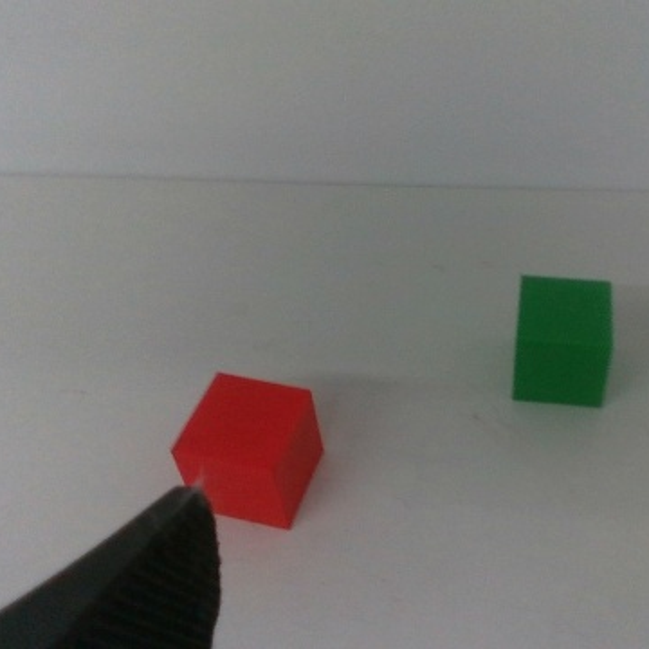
To wedge a folded napkin into the gap between the red cube located at (247, 449) and the green cube located at (563, 348), which side of the green cube located at (563, 348) should it go against, from the camera's view: right or left?
=> Left.
To widen the gap between the red cube located at (247, 449) and the green cube located at (563, 348) by nudging only the green cube located at (563, 348), which side of the green cube located at (563, 348) do you touch, right or left, in the camera's view?
=> Left.
